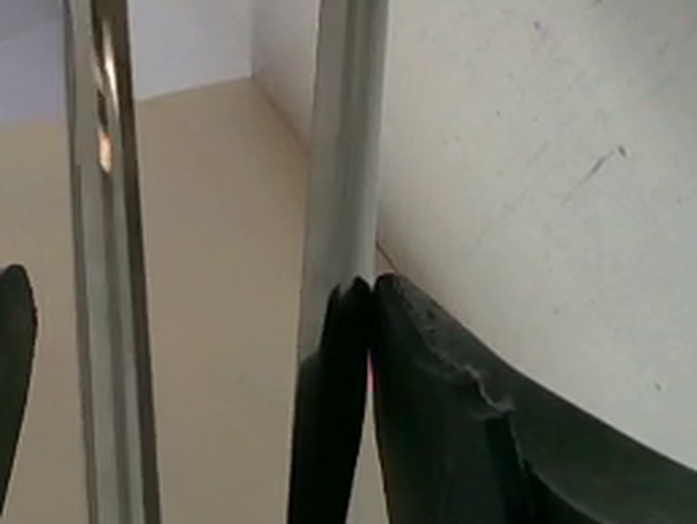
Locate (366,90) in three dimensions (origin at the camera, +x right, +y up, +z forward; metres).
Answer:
(0.002, 0.023, 0.141)

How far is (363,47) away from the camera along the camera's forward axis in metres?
0.14

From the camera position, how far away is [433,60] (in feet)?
1.02

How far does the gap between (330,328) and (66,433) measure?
0.811 ft

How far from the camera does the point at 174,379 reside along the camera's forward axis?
38.6 cm

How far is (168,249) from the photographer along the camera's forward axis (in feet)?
1.34

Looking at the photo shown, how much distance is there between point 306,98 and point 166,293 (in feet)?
0.34

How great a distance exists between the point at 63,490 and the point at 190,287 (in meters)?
0.09

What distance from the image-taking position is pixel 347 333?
14.1 centimetres

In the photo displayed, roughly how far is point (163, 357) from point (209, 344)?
0.02 meters

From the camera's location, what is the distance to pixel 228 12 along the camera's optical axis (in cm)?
48.3

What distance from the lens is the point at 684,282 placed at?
0.25 metres

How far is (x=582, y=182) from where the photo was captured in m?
0.27

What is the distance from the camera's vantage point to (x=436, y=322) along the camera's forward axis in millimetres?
123

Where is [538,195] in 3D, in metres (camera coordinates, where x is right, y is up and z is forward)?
(0.051, 0.018, 0.295)

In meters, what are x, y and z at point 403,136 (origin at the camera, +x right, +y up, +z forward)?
(0.018, 0.043, 0.362)
